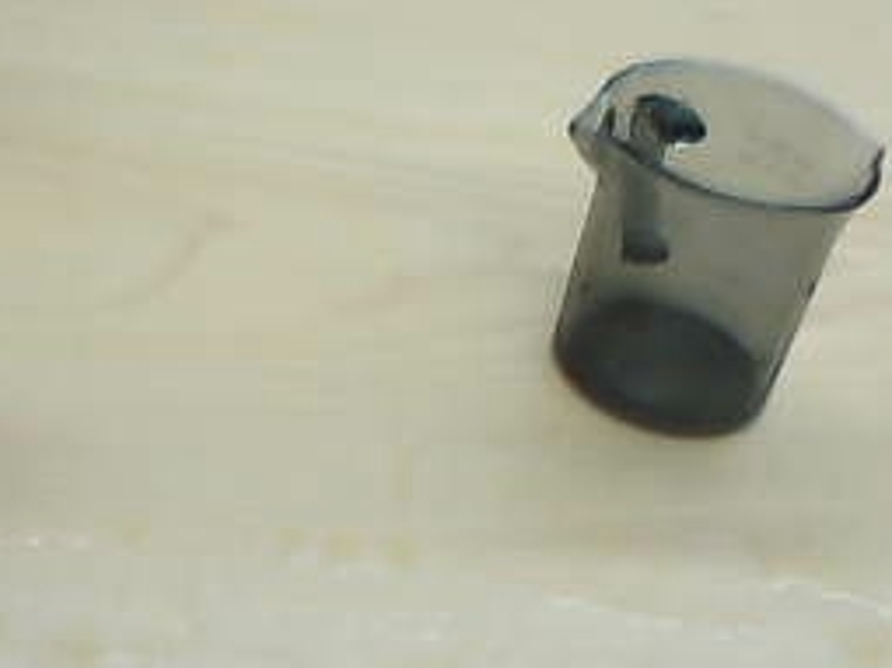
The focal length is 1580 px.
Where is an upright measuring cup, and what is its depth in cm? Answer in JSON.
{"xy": [704, 246], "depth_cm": 30.6}
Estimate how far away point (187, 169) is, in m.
0.375
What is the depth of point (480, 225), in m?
0.385
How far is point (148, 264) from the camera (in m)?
0.343
